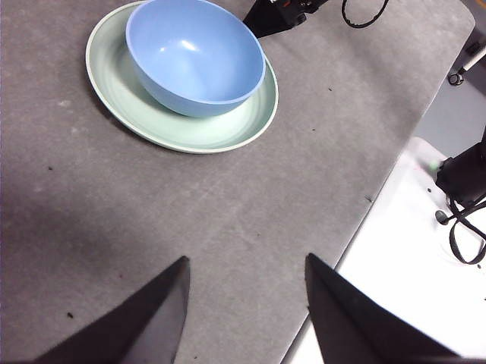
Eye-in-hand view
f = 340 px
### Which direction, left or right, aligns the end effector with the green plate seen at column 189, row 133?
Left

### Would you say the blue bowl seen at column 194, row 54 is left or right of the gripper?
Left

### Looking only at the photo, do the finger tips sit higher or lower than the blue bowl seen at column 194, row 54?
Lower

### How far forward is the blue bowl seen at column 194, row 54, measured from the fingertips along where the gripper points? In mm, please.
Approx. 322mm

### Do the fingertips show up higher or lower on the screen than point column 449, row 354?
Higher

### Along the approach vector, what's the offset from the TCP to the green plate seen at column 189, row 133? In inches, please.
Approx. 9.7in

